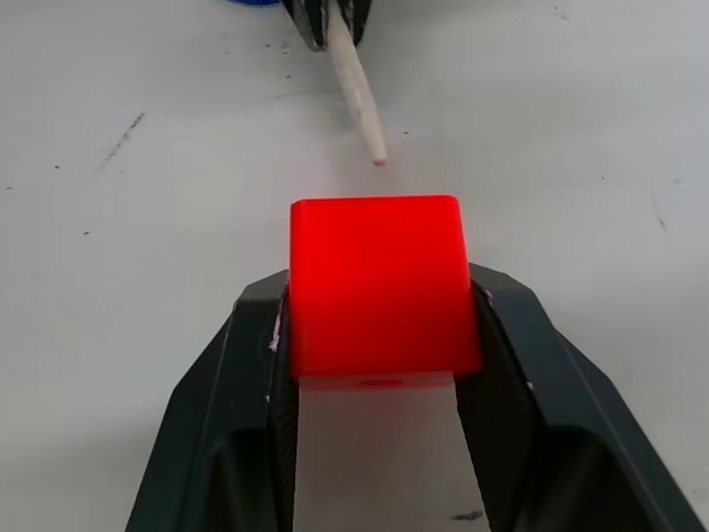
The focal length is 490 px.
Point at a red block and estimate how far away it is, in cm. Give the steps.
Location: (380, 279)
Endpoints: (291, 291), (470, 284)
Apparent size = sqrt((470 - 291)^2 + (291 - 284)^2) = 179 px
Actual size ≈ 2.8 cm
Distance = focal length * actual size / apparent size = 490 * 2.8 / 179 = 7.7 cm
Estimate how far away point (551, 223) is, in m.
0.12
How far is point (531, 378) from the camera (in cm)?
6.1
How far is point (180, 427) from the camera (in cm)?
6.1
